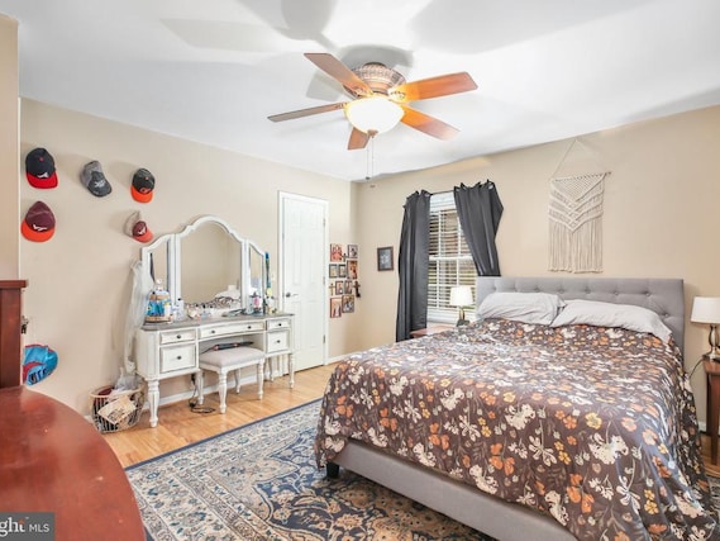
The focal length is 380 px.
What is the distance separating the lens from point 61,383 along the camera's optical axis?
9.84 ft

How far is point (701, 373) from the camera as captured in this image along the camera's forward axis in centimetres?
287

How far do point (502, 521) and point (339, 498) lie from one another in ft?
3.02

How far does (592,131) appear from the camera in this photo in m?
3.30

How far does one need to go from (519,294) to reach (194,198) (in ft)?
10.6

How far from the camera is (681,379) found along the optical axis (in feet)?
7.76

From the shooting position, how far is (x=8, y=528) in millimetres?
616

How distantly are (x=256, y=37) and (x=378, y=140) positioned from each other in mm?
1665

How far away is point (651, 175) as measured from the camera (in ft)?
10.1

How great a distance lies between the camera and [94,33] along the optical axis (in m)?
2.07

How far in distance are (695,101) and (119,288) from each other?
4.77 meters

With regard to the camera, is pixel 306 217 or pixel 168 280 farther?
pixel 306 217

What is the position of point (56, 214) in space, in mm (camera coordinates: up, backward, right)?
(425, -2970, -2312)

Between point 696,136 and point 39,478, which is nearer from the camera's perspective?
point 39,478

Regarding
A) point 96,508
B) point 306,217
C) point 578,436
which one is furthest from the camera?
point 306,217

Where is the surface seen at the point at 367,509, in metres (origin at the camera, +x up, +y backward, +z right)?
(-1.28, -2.02, 0.04)

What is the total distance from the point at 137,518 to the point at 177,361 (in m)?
2.84

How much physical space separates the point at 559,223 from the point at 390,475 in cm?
278

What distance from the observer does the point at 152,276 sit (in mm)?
3435

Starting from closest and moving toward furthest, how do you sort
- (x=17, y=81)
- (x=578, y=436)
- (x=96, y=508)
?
(x=96, y=508) → (x=578, y=436) → (x=17, y=81)

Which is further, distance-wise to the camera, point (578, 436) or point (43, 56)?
point (43, 56)

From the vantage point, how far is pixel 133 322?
129 inches

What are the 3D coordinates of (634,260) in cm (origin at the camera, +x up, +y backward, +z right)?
(9, -314, 233)
